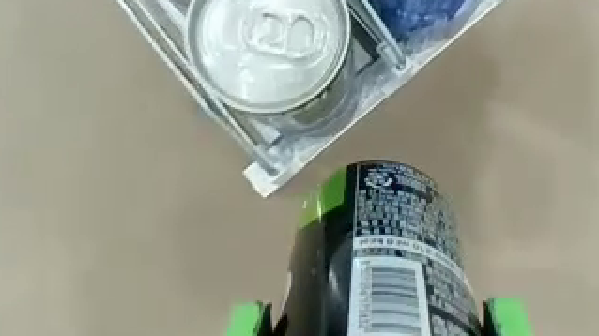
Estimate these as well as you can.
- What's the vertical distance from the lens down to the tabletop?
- It's 330 millimeters up.
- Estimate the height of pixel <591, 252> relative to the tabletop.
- It's 0 millimeters up.
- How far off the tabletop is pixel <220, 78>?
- Its height is 125 millimeters.
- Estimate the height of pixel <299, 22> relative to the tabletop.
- Its height is 126 millimeters.
